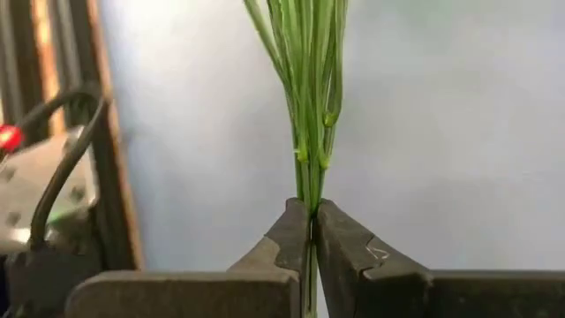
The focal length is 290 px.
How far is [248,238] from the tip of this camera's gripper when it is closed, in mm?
71

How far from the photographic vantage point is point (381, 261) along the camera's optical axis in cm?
6.1

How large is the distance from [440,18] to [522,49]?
0.138 feet

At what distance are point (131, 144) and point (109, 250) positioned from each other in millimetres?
69

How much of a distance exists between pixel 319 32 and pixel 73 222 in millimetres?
177

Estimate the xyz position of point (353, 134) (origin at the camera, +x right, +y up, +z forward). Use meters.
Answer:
(0.038, 0.015, 0.158)

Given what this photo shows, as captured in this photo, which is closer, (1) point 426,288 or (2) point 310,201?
(1) point 426,288

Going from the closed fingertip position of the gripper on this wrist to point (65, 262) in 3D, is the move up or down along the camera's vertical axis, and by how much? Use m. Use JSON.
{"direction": "down", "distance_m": 0.033}

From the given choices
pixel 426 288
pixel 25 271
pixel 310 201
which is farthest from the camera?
pixel 25 271

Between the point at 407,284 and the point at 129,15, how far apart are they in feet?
0.79

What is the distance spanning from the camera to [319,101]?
10.2cm

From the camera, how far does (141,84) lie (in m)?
0.20

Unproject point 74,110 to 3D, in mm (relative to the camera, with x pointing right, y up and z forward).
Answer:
(-137, 33, 184)

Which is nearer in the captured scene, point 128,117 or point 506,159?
point 506,159

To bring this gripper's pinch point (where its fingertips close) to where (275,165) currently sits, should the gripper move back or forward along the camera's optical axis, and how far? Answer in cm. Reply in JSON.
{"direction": "forward", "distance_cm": 5.8}

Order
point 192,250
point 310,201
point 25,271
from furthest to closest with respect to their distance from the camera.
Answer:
1. point 192,250
2. point 25,271
3. point 310,201

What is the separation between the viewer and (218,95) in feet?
0.59

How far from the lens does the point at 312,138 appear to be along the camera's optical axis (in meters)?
0.10

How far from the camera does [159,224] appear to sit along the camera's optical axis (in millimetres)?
182

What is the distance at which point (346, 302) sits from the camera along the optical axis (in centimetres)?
6.6

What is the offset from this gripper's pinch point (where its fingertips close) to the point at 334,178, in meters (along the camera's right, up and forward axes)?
(0.017, 0.009, 0.049)

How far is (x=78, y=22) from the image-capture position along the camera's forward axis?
7.58 inches

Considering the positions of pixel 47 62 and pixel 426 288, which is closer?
pixel 426 288

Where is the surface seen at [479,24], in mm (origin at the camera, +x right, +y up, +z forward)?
(101, 71, 147)

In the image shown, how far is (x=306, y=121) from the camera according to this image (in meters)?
0.10

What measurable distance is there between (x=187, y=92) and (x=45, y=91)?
9.8 centimetres

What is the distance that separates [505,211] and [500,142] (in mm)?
34
